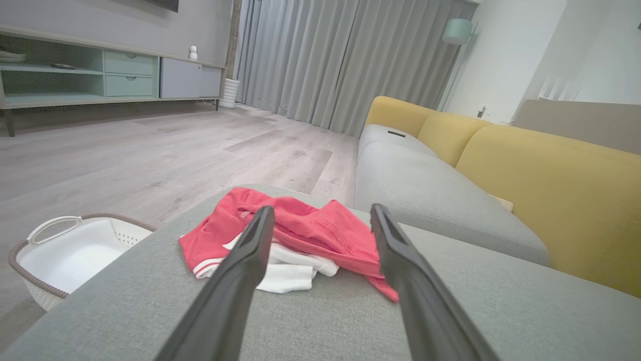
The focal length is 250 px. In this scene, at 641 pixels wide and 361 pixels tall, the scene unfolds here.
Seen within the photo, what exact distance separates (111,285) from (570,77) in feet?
8.05

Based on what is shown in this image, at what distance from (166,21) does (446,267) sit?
9.671 feet

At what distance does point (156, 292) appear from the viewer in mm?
243

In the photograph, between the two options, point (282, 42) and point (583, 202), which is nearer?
point (583, 202)

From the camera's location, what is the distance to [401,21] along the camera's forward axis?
3216 millimetres

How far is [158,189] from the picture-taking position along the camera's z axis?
1073 millimetres

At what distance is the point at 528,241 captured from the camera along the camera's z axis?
28.46 inches

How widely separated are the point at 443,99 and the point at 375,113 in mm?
1179

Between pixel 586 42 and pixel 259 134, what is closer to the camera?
pixel 586 42

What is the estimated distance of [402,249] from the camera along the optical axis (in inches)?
3.06

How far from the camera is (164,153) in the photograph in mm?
1432

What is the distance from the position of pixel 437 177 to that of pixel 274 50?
3.44 metres

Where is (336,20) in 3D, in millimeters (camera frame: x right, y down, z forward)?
(218, -2355, 3319)

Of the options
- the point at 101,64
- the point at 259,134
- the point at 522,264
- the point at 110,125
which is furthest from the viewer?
the point at 259,134

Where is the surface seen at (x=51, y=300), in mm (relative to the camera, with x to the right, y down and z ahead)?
(-464, 188, 394)

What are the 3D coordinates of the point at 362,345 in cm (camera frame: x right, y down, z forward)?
(4.1, 15.2, 23.9)

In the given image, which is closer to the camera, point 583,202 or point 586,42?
point 583,202

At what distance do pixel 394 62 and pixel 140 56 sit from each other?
300.0 centimetres

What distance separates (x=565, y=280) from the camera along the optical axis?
46.7cm

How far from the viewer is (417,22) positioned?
319.7 centimetres

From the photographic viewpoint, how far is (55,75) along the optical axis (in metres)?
1.38

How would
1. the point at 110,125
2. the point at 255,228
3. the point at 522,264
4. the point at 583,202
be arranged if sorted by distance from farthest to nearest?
the point at 110,125 → the point at 583,202 → the point at 522,264 → the point at 255,228

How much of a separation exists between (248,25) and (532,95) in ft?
11.77
